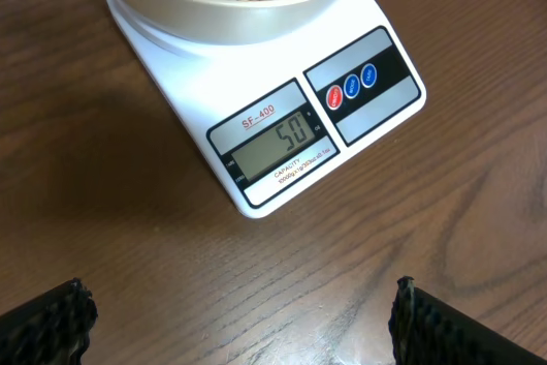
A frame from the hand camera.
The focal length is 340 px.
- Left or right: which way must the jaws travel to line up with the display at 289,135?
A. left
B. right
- B
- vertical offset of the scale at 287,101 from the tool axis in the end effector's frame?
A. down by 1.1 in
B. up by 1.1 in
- B
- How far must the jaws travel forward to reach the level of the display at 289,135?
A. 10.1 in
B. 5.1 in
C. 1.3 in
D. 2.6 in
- B
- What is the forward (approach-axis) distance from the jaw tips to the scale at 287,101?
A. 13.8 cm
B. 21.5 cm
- A
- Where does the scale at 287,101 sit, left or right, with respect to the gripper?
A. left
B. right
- B
